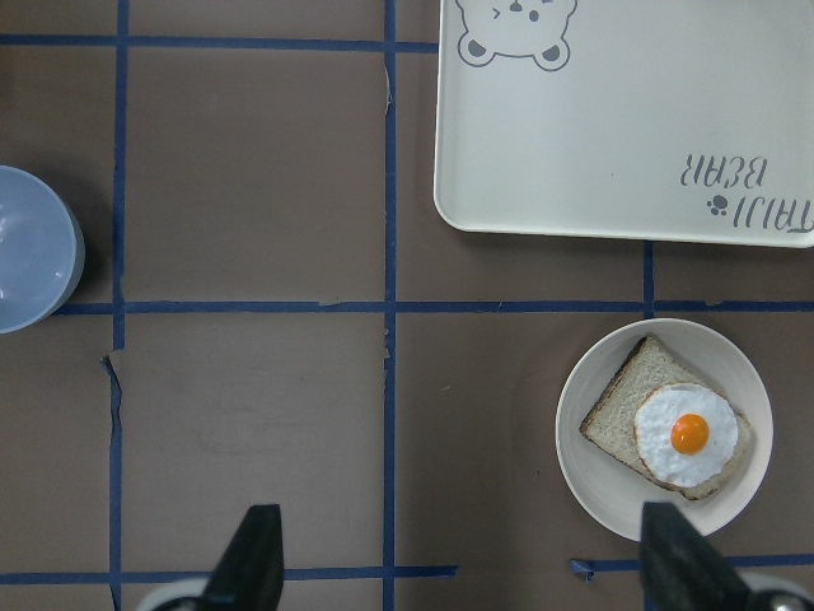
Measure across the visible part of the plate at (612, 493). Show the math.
Actual size ~ 19.4 cm
Edge pixels: (556, 436), (771, 420)
Size in pixels = sqrt((771 - 556)**2 + (436 - 420)**2) = 216 px
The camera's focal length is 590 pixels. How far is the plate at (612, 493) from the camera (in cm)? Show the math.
Distance from the camera = focal length * actual size / size in pixels = 590 * 19.4 / 216 = 53.0 cm
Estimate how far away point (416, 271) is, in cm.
53.6
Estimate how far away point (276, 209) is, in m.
0.53
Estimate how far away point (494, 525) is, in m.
0.53
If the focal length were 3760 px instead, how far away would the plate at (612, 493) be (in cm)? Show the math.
Distance from the camera = focal length * actual size / size in pixels = 3760 * 19.4 / 216 = 337.7 cm
